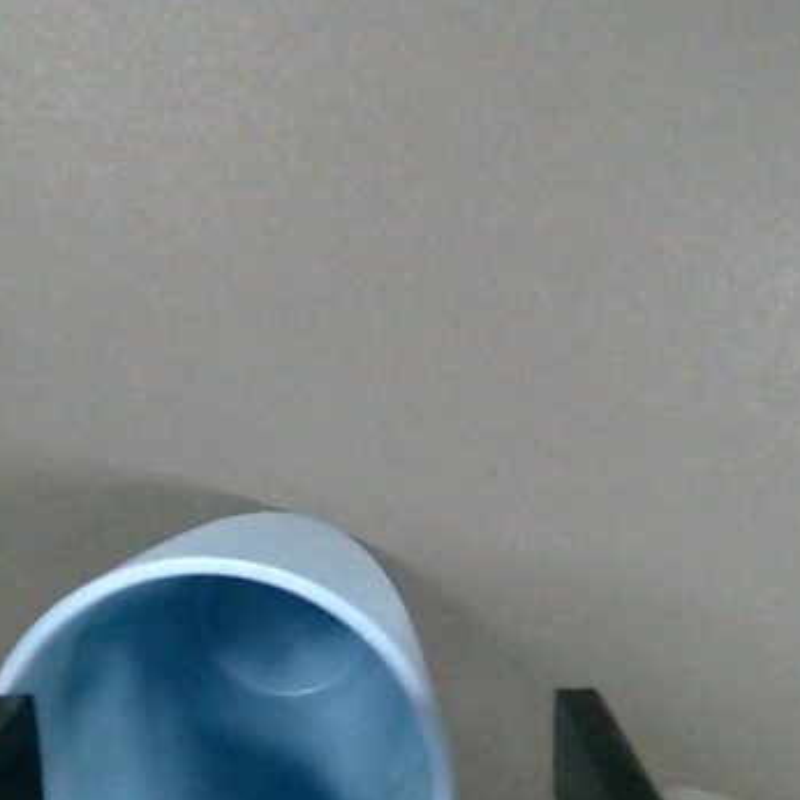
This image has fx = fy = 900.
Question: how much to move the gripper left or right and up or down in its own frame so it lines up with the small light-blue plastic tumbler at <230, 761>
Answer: 0.020 m left; 0.025 m down

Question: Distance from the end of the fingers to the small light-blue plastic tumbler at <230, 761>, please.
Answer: about 0.056 m

